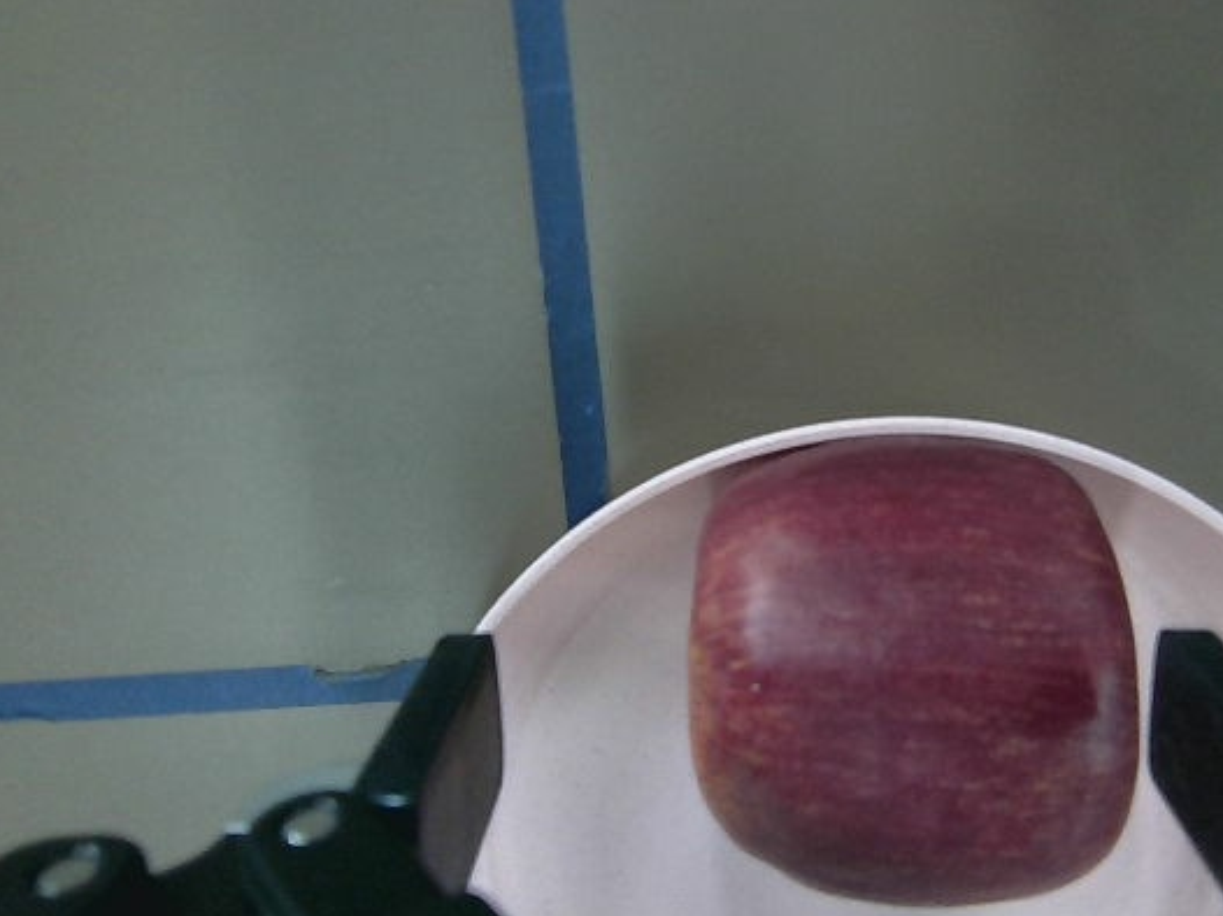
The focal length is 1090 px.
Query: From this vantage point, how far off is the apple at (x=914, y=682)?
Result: 5.9 inches.
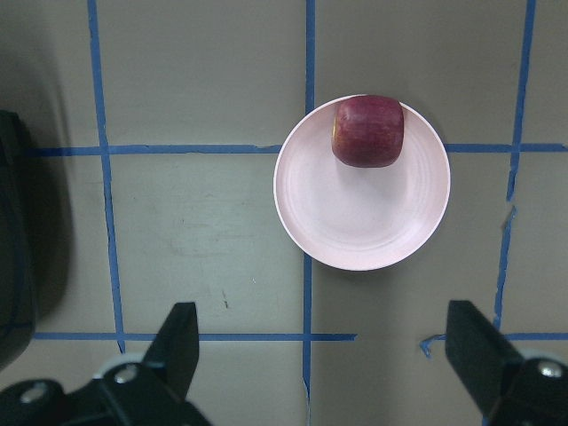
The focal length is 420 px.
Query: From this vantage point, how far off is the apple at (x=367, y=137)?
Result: 15.7 inches.
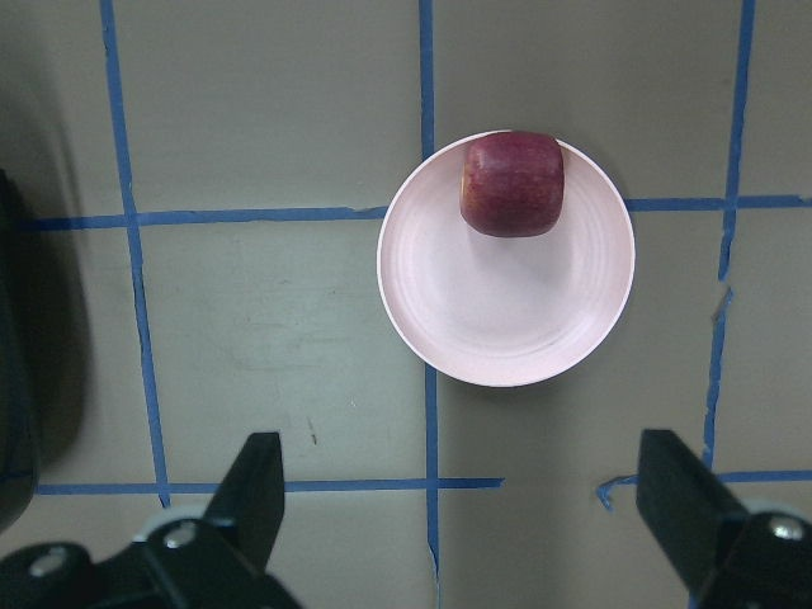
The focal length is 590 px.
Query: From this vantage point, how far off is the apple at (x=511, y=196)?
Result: 15.3 inches.
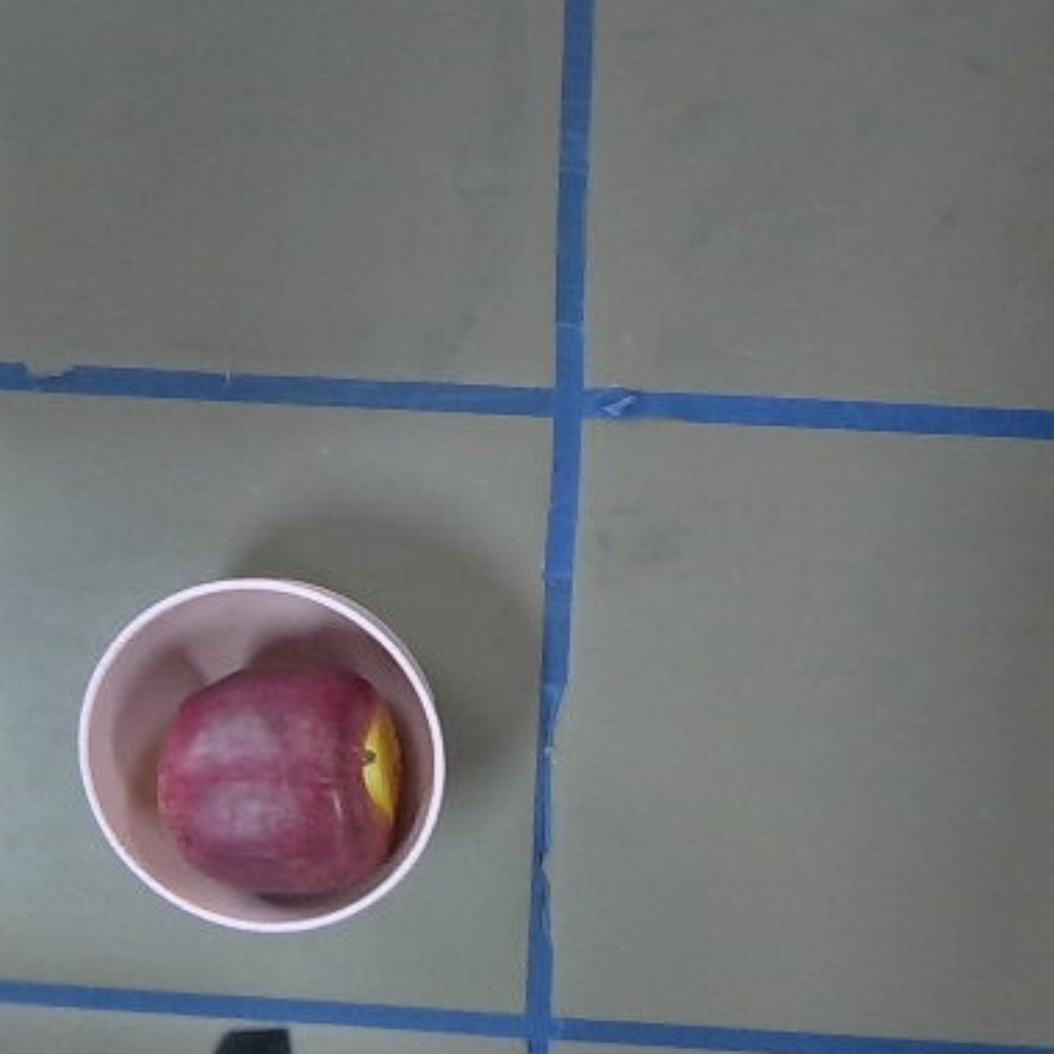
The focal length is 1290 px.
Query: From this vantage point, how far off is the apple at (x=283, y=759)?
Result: 16.0 inches.
